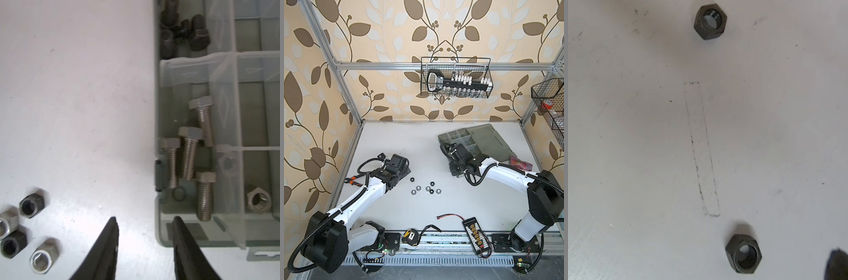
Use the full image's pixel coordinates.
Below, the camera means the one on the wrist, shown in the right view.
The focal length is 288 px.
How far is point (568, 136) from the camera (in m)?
0.182
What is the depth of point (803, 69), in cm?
23.0
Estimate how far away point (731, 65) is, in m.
0.215
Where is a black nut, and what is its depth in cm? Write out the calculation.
Position in the image: (743, 254)
Edge pixels: (728, 259), (759, 247)
Size in pixels = sqrt((759 - 728)^2 + (259 - 247)^2) = 33 px
Real size ≈ 2.3 cm
Depth = focal length * real size / size in pixels = 288 * 2.3 / 33 = 20.1 cm
